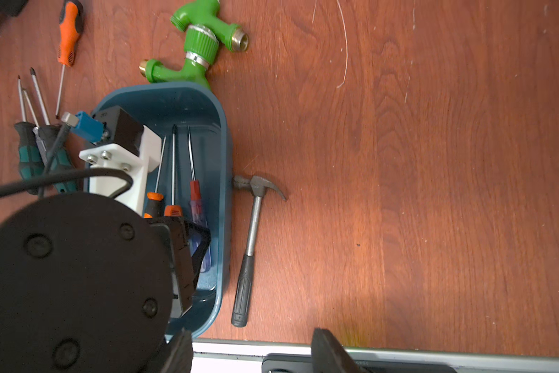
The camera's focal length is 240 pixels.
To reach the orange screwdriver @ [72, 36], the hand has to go left.
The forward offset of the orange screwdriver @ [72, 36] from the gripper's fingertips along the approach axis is 33.6 centimeters.
